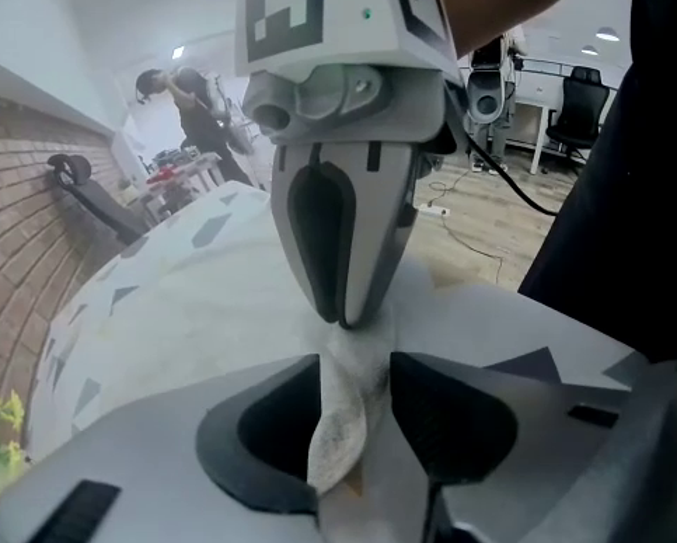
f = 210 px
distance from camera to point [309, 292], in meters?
0.139 meters
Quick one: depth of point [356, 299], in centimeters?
12.0 centimeters
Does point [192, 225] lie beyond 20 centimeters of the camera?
Yes
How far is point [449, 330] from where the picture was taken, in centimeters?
12.4 centimeters
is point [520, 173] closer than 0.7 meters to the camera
No
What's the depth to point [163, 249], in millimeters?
318 millimeters
